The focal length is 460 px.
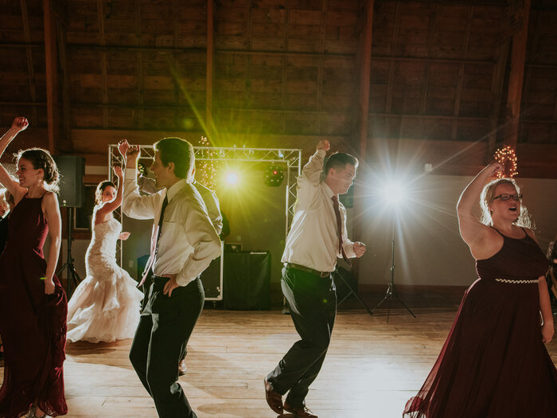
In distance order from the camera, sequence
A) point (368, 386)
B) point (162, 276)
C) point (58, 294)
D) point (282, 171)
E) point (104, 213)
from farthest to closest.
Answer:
point (282, 171) → point (104, 213) → point (368, 386) → point (58, 294) → point (162, 276)

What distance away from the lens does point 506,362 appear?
2512mm

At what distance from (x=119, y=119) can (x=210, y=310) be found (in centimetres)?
456

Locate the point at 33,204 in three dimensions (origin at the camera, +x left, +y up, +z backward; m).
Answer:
(1.52, 0.03, -2.81)

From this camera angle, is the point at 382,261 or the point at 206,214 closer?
the point at 206,214

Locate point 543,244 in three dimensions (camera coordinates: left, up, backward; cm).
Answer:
(-555, -74, -981)

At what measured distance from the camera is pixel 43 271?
281 cm

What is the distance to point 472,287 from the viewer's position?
2.65 metres

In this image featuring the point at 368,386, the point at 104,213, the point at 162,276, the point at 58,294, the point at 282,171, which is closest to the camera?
the point at 162,276

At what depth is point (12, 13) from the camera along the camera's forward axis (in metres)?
8.51

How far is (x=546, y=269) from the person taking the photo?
263 cm

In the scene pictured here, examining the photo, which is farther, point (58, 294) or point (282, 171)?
point (282, 171)

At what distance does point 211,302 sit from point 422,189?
5.09 m

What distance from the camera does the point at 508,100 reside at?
9.06m

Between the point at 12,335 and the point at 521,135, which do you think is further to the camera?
the point at 521,135

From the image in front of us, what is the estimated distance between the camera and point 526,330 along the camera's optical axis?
2.55m

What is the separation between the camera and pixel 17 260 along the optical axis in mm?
2738

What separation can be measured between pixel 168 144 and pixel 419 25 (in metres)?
7.98

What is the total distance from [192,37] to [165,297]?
25.1 feet

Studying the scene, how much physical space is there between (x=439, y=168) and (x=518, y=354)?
7533 millimetres

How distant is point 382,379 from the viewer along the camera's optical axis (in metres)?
4.01

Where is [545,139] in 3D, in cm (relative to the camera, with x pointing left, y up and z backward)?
(-551, 142, -977)

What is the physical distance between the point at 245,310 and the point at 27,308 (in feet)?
14.6
